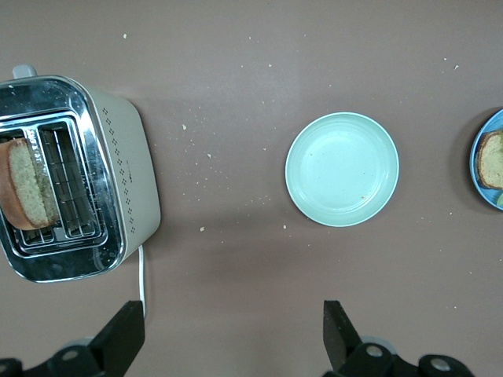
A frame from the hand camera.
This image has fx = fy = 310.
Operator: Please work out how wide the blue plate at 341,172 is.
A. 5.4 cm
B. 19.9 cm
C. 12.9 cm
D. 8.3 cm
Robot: B.
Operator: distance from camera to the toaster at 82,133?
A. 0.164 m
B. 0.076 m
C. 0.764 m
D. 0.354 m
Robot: D.
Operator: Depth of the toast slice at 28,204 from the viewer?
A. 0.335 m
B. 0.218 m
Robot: A.
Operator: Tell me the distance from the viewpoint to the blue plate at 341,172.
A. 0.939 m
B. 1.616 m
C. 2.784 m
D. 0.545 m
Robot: D.
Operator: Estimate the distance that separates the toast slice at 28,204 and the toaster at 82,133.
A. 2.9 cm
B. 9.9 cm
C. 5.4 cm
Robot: B.
